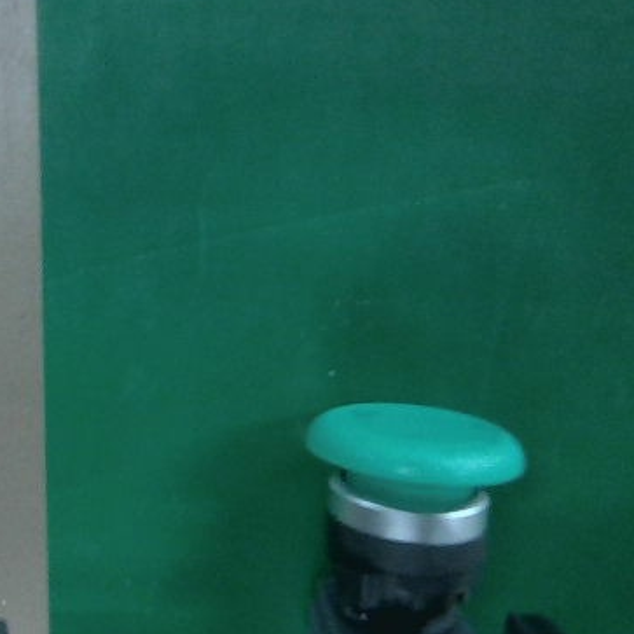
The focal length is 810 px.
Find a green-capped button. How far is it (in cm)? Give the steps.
Location: (420, 458)
Opposite edges: (305, 442), (521, 473)
Size in the image = sqrt((521 - 305)**2 + (473 - 442)**2) = 218 px
Physical size ~ 4.0 cm
Depth = focal length * physical size / size in the image = 810 * 4.0 / 218 = 14.9 cm
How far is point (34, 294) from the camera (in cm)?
23.2
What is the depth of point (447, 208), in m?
0.155
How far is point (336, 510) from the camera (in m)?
0.150
